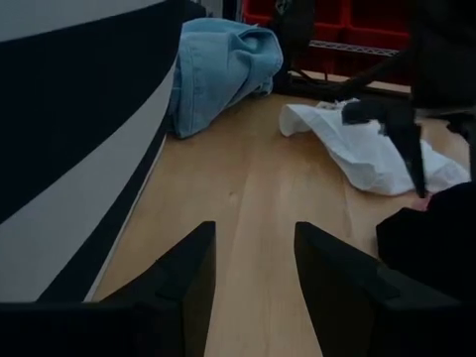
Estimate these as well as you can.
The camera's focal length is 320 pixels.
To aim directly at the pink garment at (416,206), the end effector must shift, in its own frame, down.
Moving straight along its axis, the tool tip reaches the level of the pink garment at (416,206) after 8.7 in.
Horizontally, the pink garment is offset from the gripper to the right.
